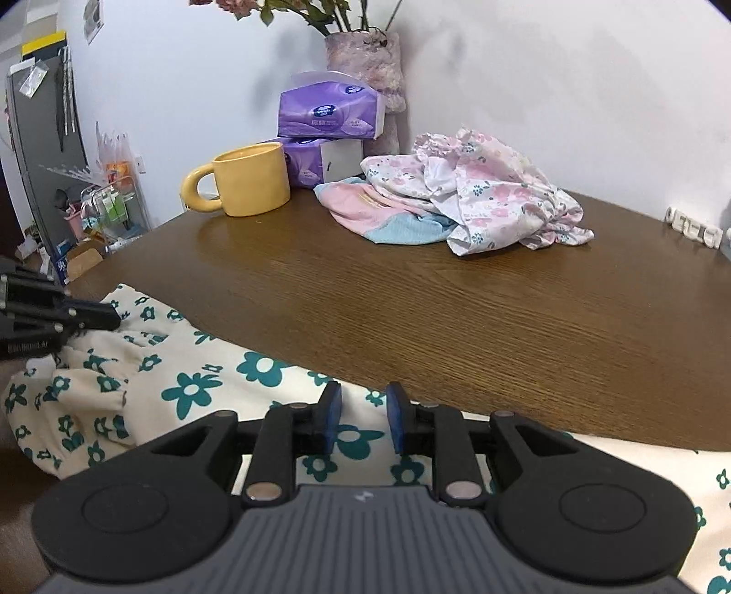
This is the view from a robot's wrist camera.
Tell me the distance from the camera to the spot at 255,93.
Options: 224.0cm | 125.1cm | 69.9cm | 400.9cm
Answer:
69.9cm
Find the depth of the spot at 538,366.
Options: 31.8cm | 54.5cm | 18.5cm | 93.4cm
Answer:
18.5cm
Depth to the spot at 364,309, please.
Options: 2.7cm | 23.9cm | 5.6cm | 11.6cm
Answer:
23.9cm
